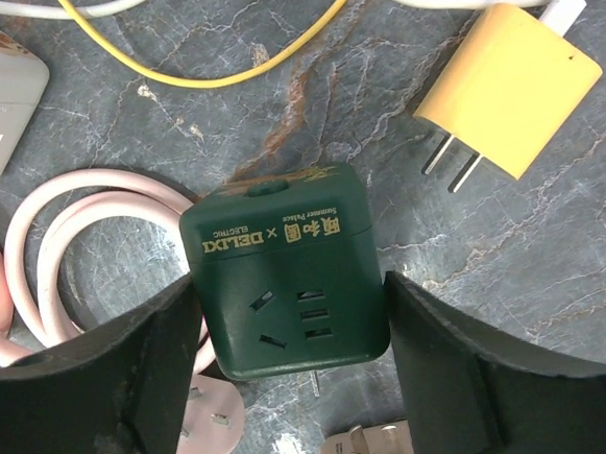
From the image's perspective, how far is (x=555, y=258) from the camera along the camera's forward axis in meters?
0.172

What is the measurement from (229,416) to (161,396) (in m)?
0.090

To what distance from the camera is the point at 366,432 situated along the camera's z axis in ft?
0.627

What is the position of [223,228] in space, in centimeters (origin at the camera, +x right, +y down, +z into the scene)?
(-2.2, 0.0, 11.5)

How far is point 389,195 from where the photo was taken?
0.552 feet

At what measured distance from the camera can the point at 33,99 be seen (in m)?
0.157

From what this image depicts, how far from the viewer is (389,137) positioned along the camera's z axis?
162mm

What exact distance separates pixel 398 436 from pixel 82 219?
0.167 m

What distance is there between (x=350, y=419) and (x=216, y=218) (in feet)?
0.440

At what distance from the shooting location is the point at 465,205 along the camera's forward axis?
0.168 m

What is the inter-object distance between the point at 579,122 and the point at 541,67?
4.4cm

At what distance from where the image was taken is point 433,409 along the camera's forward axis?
9.8cm

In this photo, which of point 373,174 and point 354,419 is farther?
point 354,419

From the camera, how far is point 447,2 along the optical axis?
140 millimetres

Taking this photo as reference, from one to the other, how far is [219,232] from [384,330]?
5.7 cm

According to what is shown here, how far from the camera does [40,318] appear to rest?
182mm

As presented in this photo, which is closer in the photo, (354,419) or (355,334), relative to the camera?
(355,334)

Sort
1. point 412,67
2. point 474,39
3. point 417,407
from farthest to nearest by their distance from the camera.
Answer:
point 412,67 > point 474,39 > point 417,407

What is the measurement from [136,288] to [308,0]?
0.461ft

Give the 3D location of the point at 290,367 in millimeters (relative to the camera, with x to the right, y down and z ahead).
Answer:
(-4, 43, 125)

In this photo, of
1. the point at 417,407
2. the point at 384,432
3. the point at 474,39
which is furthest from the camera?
the point at 384,432

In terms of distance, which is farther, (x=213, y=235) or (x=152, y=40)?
(x=152, y=40)

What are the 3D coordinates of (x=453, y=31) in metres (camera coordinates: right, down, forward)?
(0.056, -0.073, 0.151)
